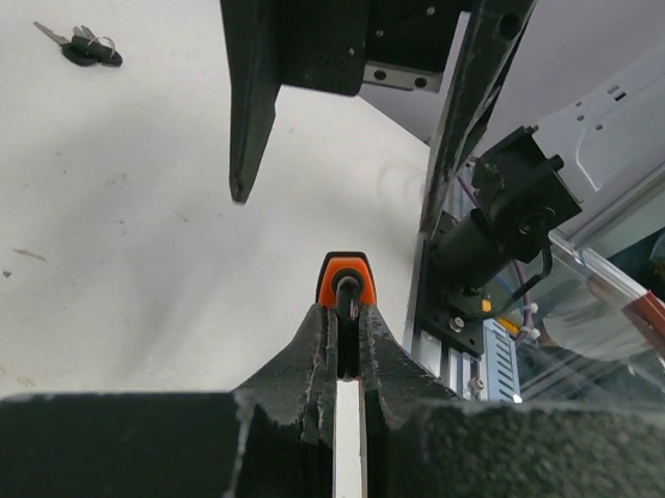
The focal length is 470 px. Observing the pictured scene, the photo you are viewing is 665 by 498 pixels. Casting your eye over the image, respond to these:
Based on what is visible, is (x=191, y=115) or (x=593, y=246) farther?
(x=593, y=246)

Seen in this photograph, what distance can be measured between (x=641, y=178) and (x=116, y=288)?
2.370 ft

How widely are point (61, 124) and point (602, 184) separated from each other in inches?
15.89

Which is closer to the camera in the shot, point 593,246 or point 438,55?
point 438,55

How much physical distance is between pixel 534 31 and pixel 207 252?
1.739 feet

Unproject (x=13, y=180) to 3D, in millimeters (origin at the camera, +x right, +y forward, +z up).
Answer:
(-184, 277, 39)

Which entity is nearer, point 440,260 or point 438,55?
point 438,55

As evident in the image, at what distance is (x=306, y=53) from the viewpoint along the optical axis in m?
0.22

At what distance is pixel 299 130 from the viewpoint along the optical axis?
1.633ft

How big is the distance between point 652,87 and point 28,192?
1.371 ft

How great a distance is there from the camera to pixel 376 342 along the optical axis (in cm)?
11.1

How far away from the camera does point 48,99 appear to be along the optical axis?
1.094 ft

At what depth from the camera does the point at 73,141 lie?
0.32 meters

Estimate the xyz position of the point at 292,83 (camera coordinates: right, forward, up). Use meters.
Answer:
(-0.019, 0.231, 0.081)

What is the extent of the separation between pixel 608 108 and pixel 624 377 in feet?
1.16

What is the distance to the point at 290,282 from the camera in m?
0.34

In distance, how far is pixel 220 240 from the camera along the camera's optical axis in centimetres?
33.3

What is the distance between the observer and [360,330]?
0.12 m

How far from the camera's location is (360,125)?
1.942 ft

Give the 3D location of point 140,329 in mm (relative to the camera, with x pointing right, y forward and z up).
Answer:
(-104, 257, -44)

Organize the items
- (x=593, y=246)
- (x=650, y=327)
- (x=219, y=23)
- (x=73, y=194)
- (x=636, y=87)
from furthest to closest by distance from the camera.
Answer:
1. (x=593, y=246)
2. (x=650, y=327)
3. (x=219, y=23)
4. (x=636, y=87)
5. (x=73, y=194)

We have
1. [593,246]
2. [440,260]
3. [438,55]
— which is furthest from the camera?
[593,246]

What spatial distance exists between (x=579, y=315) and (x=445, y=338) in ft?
0.99
